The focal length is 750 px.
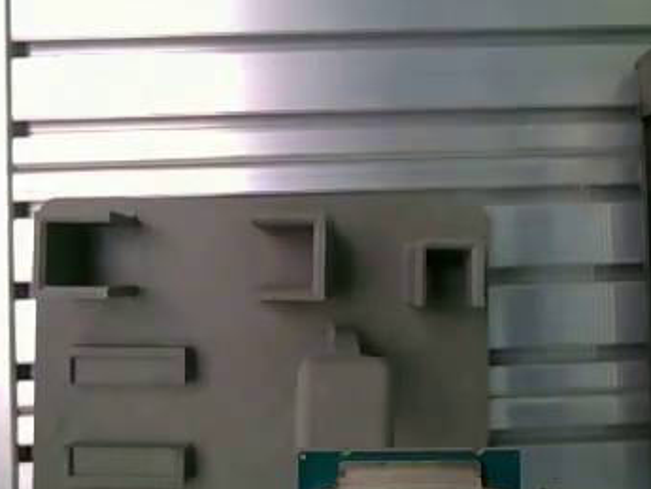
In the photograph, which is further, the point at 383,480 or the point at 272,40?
the point at 272,40

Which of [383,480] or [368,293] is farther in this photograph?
[368,293]

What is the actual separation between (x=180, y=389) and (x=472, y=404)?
14.2 centimetres

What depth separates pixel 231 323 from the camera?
36.4 centimetres

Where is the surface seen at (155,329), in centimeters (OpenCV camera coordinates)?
(-8.2, 4.1, 36.6)

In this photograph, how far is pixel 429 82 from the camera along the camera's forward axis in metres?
0.371

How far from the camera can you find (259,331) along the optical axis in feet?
1.192

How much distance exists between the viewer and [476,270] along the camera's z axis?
32.4 cm

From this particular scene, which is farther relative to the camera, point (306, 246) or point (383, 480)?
point (306, 246)

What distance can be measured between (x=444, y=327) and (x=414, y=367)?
0.079 feet

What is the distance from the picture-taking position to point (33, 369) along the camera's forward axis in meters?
0.374

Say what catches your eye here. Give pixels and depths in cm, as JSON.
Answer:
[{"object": "grey fixture block", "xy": [257, 387], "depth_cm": 36.3}]

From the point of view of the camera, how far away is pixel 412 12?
37.2cm

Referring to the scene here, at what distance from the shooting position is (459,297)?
351mm

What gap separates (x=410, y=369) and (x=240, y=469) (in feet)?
0.311

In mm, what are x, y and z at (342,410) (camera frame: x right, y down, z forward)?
(5, 49, 223)

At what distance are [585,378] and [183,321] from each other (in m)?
0.199

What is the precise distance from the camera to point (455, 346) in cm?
36.2
